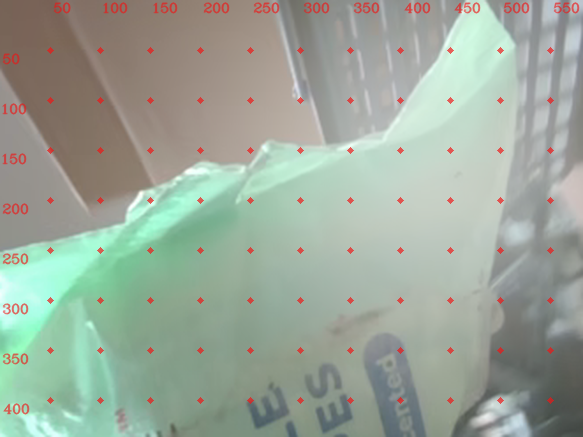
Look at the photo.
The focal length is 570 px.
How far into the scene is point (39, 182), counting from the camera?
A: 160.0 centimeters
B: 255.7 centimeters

B

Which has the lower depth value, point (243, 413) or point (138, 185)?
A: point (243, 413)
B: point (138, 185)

A

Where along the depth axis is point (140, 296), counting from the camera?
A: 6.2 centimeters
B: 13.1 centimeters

A

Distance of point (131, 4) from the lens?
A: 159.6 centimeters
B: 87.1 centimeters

B

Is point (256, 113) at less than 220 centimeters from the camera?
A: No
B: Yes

B

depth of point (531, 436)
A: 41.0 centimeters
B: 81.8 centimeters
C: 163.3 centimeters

A

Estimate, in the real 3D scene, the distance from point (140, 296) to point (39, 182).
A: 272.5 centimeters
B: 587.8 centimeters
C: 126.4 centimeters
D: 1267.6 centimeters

A

